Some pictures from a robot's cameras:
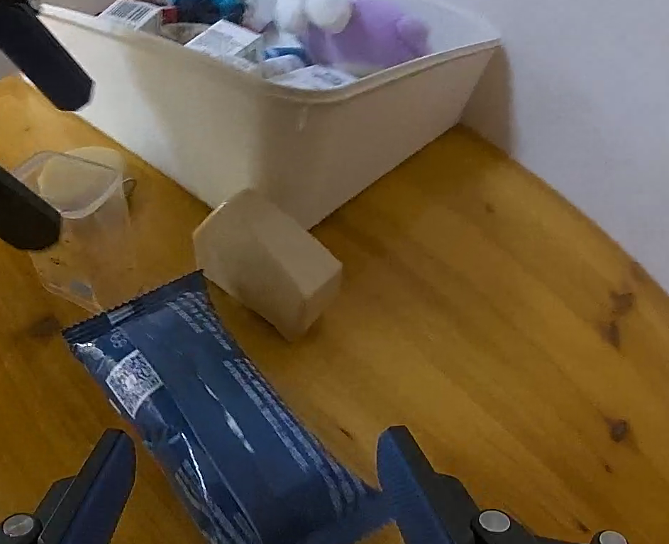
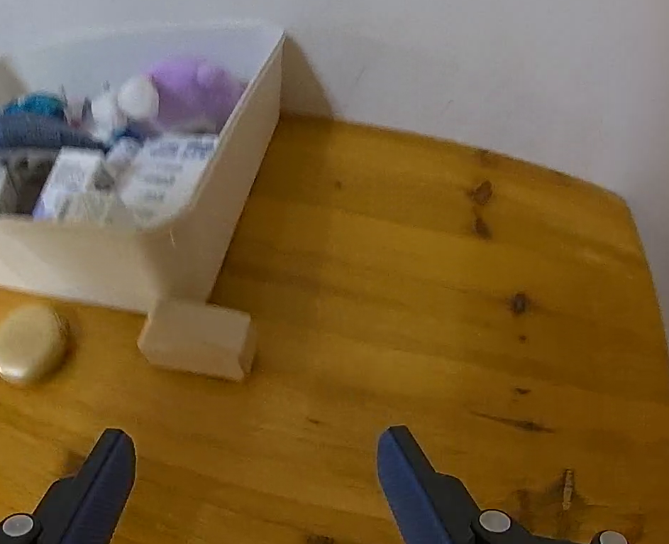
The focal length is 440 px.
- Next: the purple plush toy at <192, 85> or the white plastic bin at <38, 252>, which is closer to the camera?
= white plastic bin
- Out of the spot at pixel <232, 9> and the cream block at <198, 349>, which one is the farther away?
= spot at pixel <232, 9>
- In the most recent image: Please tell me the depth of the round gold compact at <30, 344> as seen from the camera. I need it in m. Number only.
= 0.209
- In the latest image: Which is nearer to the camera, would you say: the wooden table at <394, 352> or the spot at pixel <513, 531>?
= spot at pixel <513, 531>
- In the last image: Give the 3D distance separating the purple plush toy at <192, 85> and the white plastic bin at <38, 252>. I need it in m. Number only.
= 0.156
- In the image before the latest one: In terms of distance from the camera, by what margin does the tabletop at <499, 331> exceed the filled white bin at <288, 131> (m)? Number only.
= 0.044
